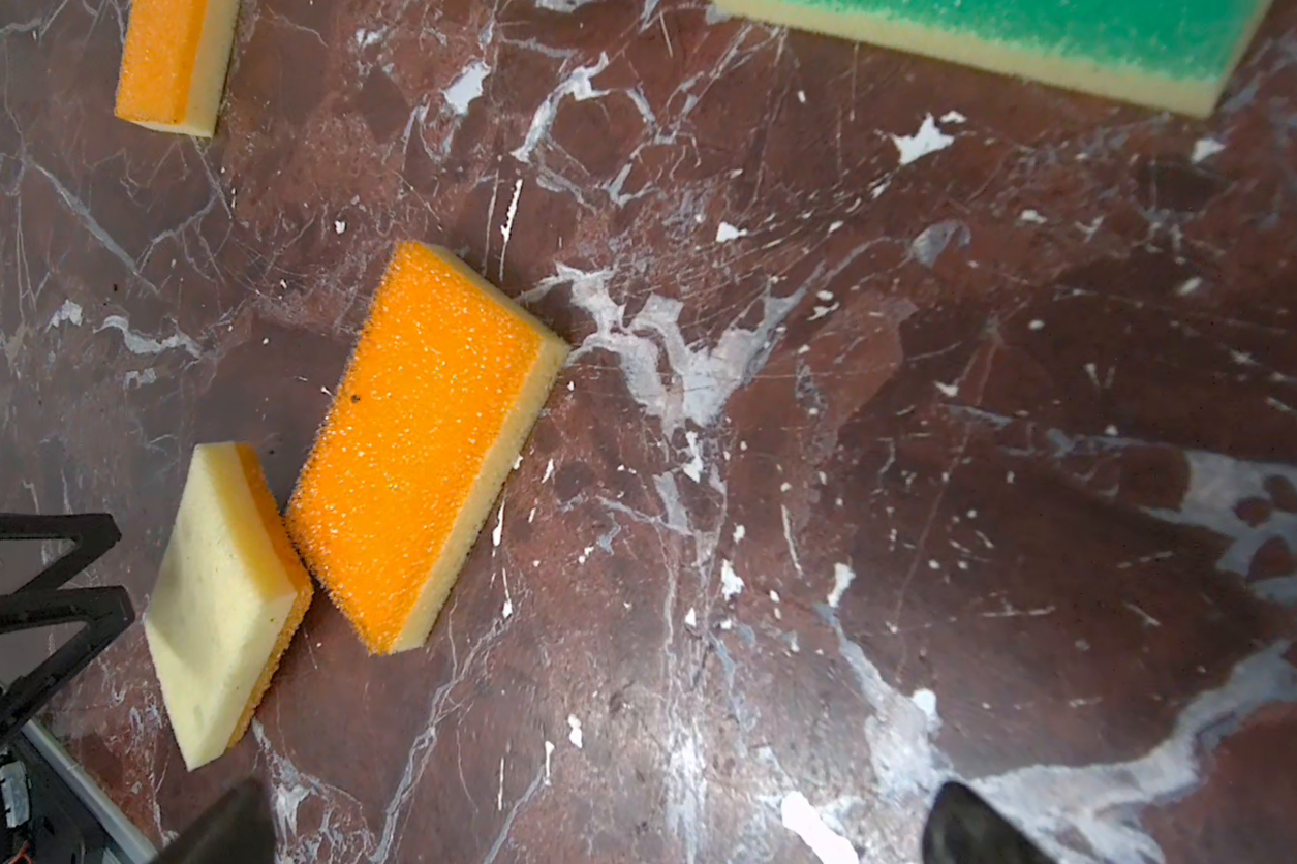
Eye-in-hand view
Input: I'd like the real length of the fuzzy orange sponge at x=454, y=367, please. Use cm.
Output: Probably 11.6 cm.
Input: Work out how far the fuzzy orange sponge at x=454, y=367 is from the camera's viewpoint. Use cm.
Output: Its depth is about 21.9 cm.
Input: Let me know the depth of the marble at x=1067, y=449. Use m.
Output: I'd say 0.146 m.
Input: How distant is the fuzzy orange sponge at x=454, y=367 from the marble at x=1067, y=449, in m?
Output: Around 0.162 m, point to point.
